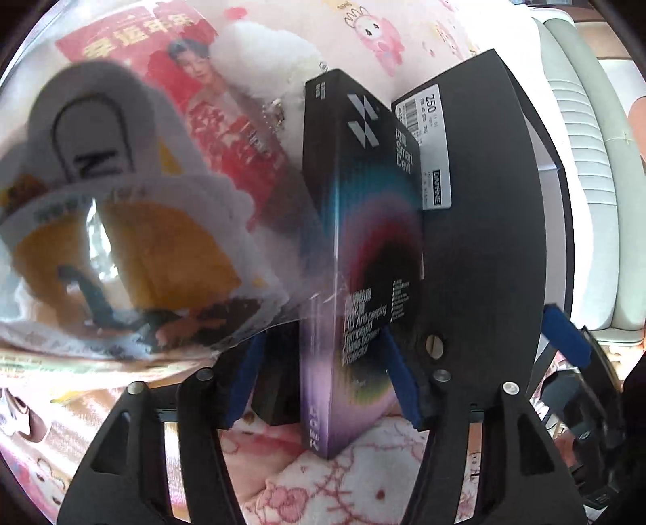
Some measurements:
Q: Calculate the distance from the black shoe box near [484, 201] to the spot at [438, 337]. Use centimetres. No need to be exact. Spell it out.
A: eight centimetres
Q: The black shoe box near [484, 201]: more than 17 centimetres from the lens or not? Return a boolean.
A: false
Q: Any idea how far the spot at [388, 78] is from the spot at [314, 303]? Use centimetres. No need to be exact. Spell it out.
A: twenty centimetres
Q: Which has the larger distance to the camera, the spot at [398, 317] or the spot at [314, 303]?
A: the spot at [398, 317]
Q: Report the depth value at the spot at [388, 78]. Use centimetres. No need to be exact. Spell it out.
A: sixteen centimetres
Q: Any idea how far the spot at [462, 395] is from the spot at [398, 317]? Use centimetres. No need to be exact. Spell it out.
A: six centimetres
